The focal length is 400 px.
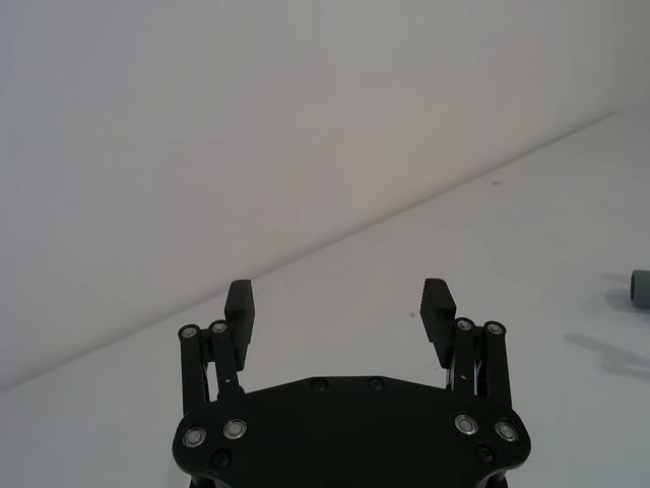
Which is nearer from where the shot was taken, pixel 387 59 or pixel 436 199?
pixel 387 59

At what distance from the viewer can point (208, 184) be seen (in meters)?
0.403

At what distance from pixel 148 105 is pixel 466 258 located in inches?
13.69

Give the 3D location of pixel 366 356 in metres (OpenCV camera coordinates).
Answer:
(0.036, 0.095, 0.342)

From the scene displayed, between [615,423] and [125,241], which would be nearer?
[615,423]

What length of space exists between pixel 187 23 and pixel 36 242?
237mm

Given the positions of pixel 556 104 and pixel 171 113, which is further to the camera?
pixel 556 104

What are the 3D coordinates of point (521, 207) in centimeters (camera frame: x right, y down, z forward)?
(24.4, -4.7, 49.2)

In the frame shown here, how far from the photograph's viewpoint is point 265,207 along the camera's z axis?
1.447 ft

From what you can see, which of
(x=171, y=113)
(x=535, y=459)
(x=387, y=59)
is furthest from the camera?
(x=387, y=59)

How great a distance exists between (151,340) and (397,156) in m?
0.356

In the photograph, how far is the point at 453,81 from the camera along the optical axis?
1.665ft

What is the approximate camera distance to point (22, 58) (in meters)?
0.301

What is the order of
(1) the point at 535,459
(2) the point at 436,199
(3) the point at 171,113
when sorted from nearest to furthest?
(1) the point at 535,459
(3) the point at 171,113
(2) the point at 436,199

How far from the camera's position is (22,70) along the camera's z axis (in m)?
0.304

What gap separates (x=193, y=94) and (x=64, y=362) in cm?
30.7

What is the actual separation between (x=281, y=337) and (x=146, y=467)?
153mm

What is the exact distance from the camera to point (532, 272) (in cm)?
39.1

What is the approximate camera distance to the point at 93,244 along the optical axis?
0.384m

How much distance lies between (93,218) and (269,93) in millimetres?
204

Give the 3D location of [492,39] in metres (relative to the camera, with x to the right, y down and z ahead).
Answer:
(0.213, -0.262, 0.503)

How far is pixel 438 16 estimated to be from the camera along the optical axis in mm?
460

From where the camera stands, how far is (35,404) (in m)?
0.365
